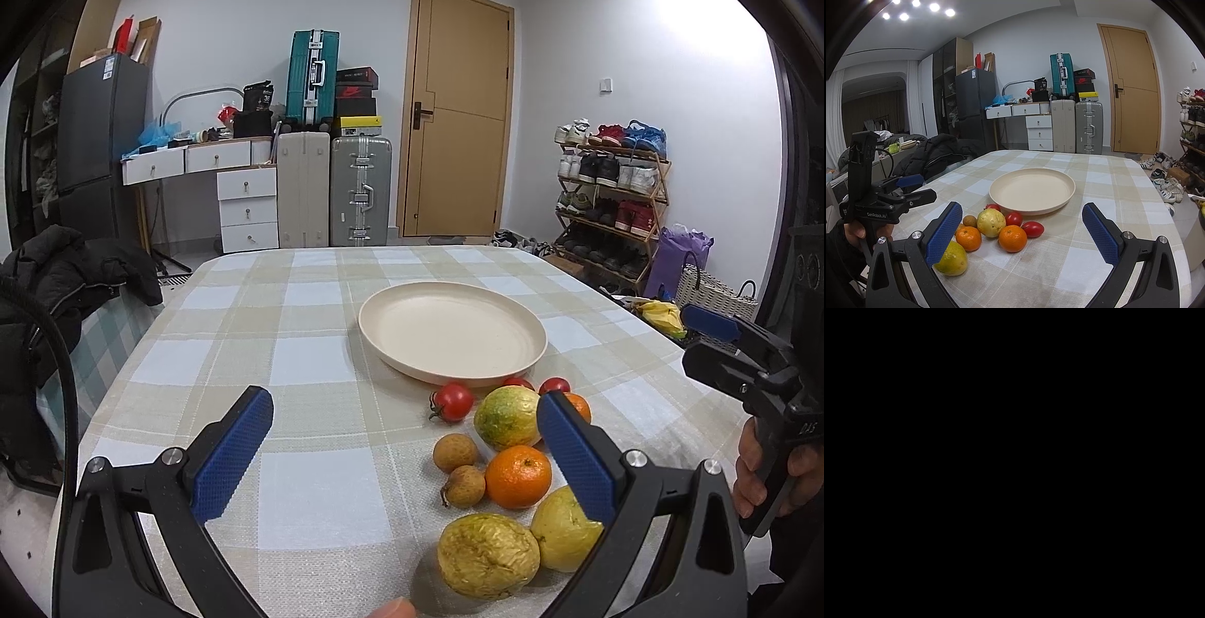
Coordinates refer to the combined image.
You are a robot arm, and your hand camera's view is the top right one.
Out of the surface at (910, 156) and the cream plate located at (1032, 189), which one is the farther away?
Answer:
the surface at (910, 156)
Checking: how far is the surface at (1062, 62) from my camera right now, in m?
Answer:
1.553 m
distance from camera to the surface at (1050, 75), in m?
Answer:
2.051 m
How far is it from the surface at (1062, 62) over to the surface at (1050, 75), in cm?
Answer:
51.1 cm
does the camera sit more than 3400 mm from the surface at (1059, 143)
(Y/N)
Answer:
N
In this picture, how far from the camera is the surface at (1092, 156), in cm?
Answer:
59.4 cm
